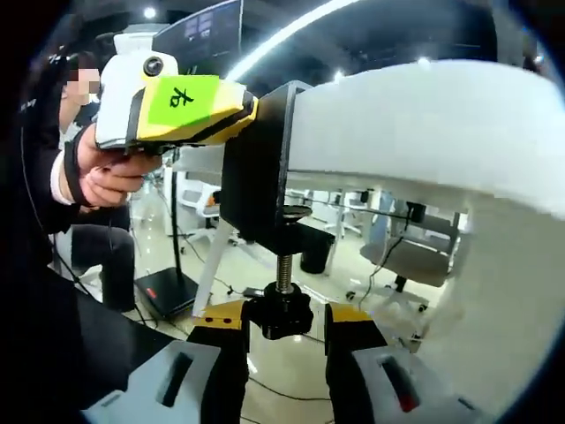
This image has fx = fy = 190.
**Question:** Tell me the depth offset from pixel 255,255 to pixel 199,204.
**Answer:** -34.0 cm.

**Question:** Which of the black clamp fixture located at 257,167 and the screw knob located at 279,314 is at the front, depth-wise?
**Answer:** The black clamp fixture.

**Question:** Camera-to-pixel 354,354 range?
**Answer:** 5.2 cm.

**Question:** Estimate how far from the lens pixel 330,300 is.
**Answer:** 110.1 cm.

